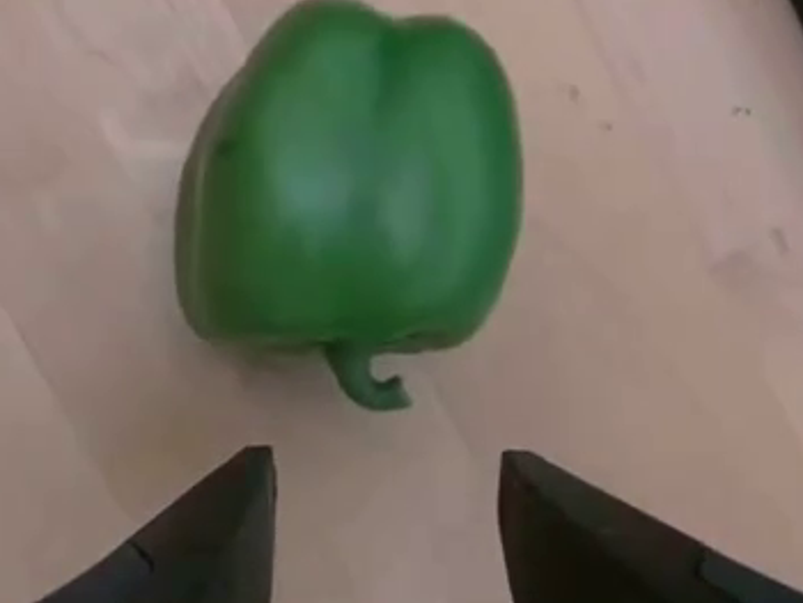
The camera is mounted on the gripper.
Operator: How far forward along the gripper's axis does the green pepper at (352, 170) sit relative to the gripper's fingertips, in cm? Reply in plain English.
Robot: The forward distance from the fingertips along the approach axis to the green pepper at (352, 170) is 5.1 centimeters.
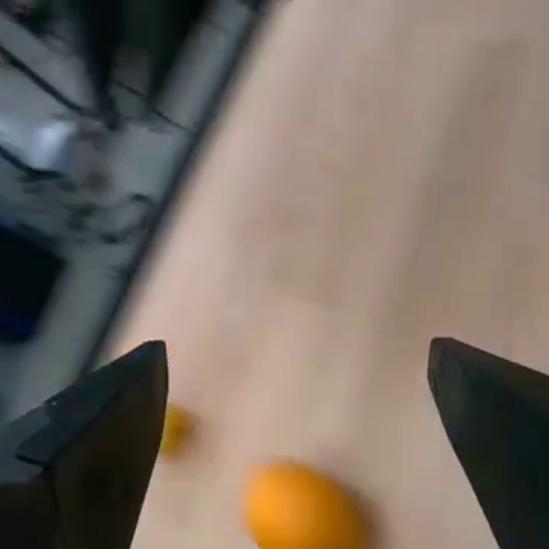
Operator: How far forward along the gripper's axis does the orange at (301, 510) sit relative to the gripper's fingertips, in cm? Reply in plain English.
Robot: The forward distance from the fingertips along the approach axis to the orange at (301, 510) is 12.2 centimeters.
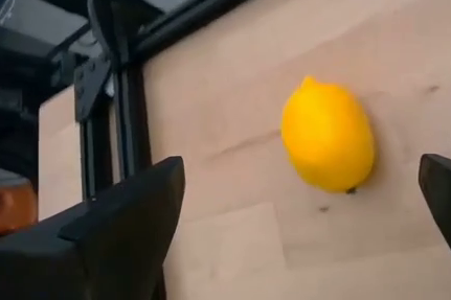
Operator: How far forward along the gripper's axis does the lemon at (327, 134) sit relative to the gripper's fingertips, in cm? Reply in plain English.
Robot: The forward distance from the fingertips along the approach axis to the lemon at (327, 134) is 6.9 centimeters.
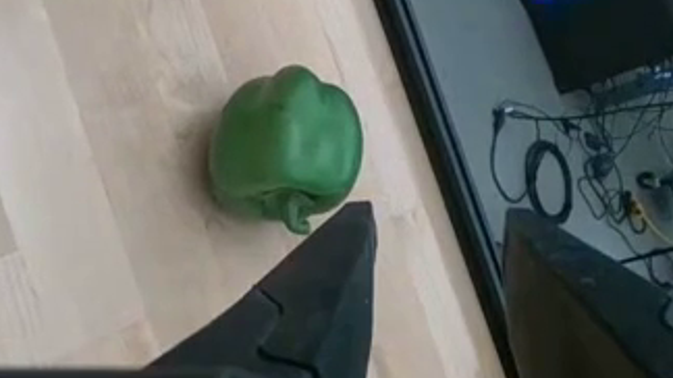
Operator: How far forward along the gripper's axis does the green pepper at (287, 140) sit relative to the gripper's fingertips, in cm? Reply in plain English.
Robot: The forward distance from the fingertips along the approach axis to the green pepper at (287, 140) is 21.7 centimeters.
